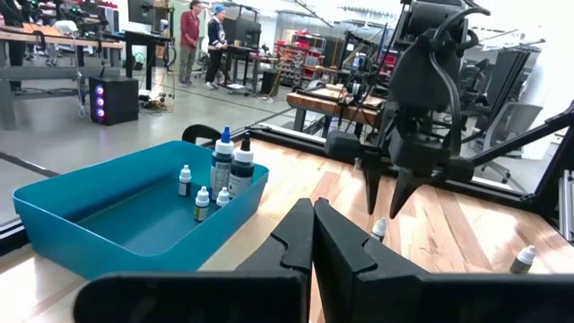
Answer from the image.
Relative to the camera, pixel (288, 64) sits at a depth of 479.7 cm.
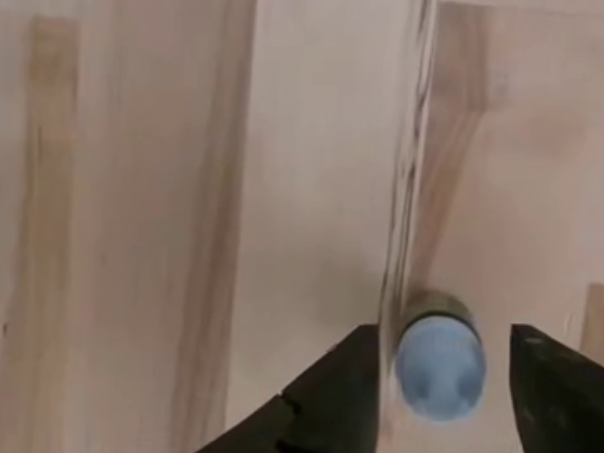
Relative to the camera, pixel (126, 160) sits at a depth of 14.4 cm.
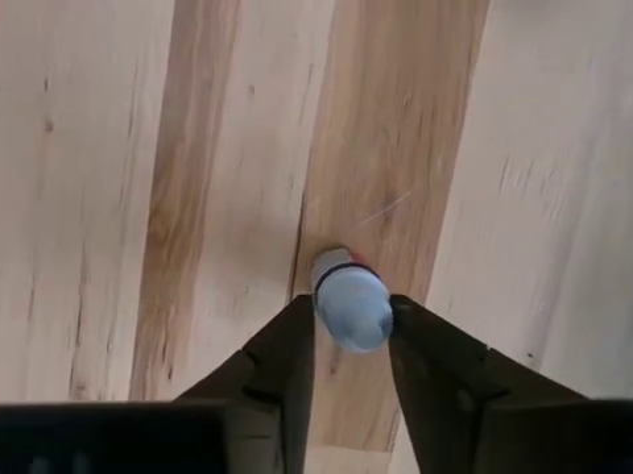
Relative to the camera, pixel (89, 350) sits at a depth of 13.1 cm.
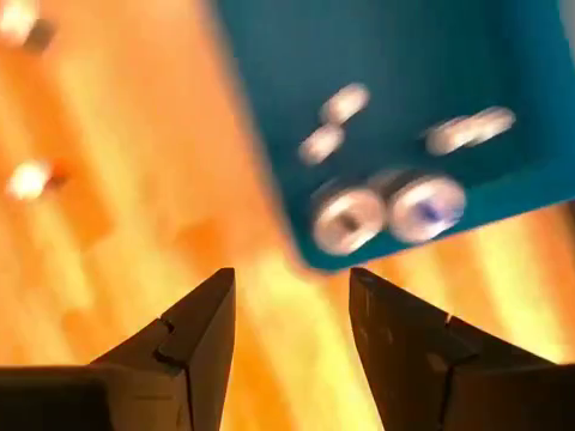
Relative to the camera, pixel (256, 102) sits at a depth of 28.4 cm.
